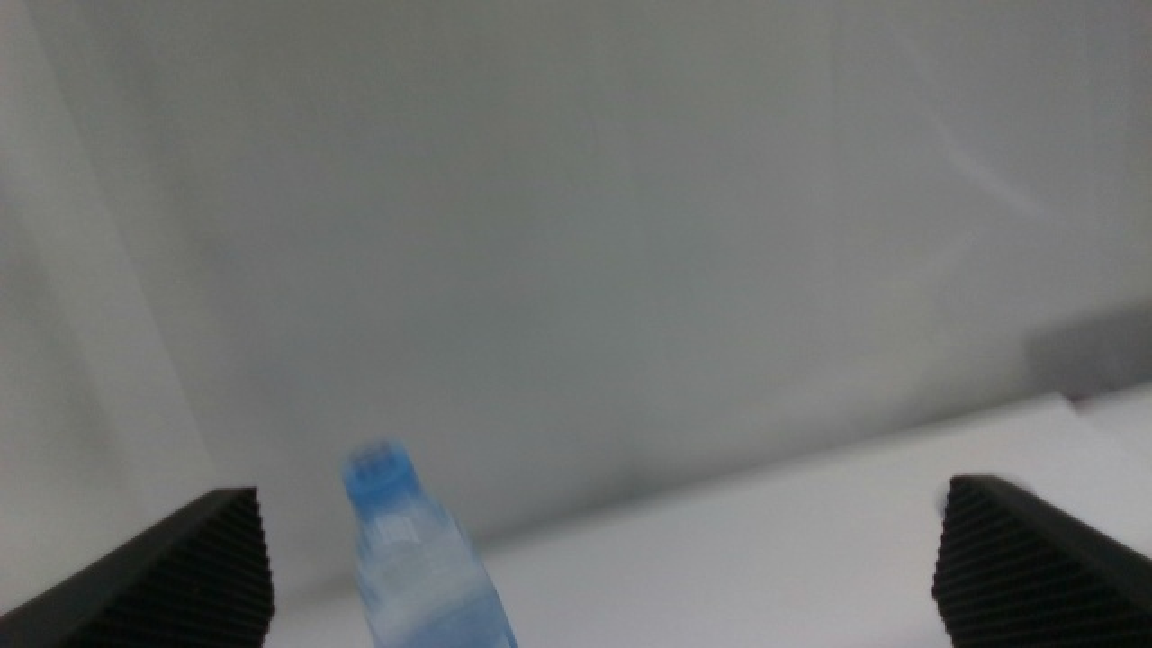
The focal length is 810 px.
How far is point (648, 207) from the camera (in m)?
0.551
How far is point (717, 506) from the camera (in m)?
0.566
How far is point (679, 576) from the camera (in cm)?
50.4
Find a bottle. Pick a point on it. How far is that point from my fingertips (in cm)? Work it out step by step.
Where the fingertips would meet: at (615, 547), depth ≈ 11.9 cm
Bottle: at (434, 609), depth ≈ 37.5 cm
Ahead = object depth − fingertip depth = 37.5 − 11.9 = 25.6 cm
Right of the fingertips ≈ -6.7 cm
Down from the fingertips ≈ 9.7 cm
Straight-line distance = √(ahead² + right² + down²) = √(25.6² + (-6.7)² + 9.7²) = 28.2 cm
